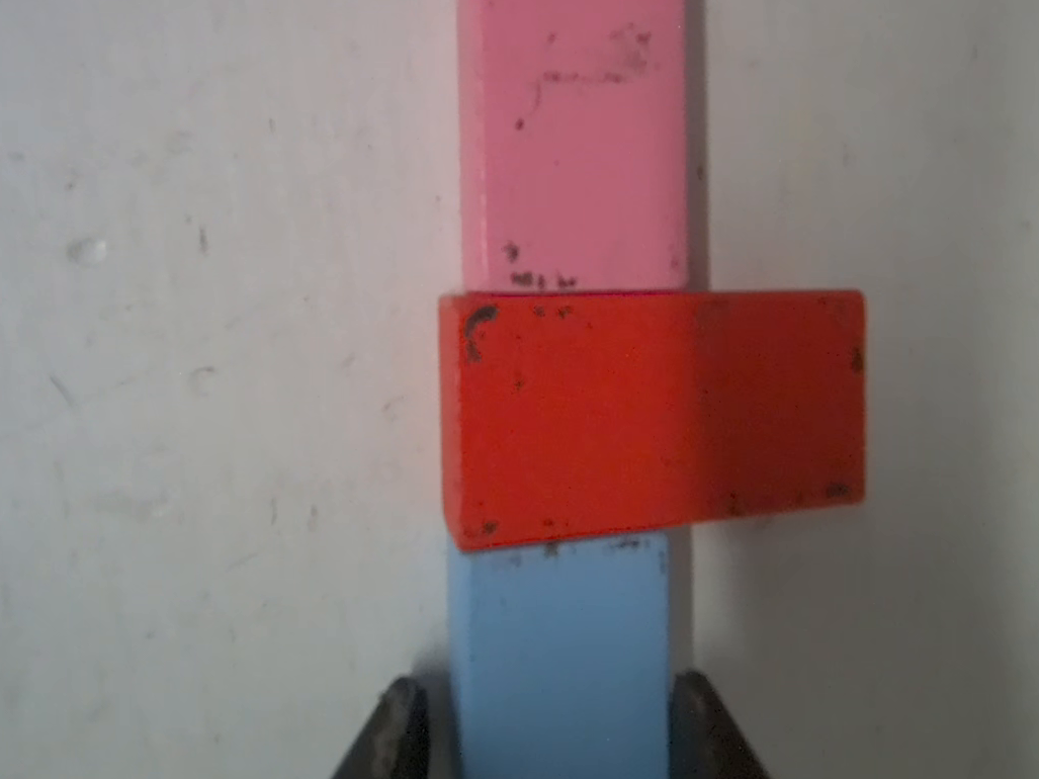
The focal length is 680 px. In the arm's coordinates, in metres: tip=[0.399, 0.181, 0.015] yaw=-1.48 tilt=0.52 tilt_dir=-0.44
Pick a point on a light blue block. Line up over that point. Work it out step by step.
Light blue block: pixel (555, 617)
Spot straight below the gripper: (551, 710)
Gap right in the image ≈ -0.002 m
Gap up in the image ≈ 0.015 m
Image right, in the arm's axes = (cos(yaw), sin(yaw)) = (cos(-1.48), sin(-1.48)) = (0.091, -0.996)
Image up, in the arm's axes = (-sin(yaw), cos(yaw)) = (0.996, 0.091)
Move = gap right × image right + gap up × image up = -0.002 × (0.091, -0.996) + 0.015 × (0.996, 0.091) = (0.015, 0.003) m
Target = tip + move = (0.399, 0.181) + (0.015, 0.003) = (0.414, 0.184) m
Length of the move = √(0.015² + 0.003²) = 0.015 m
Lined up to begin with (within 0.02 m)? 0.015 < 0.02, so yes
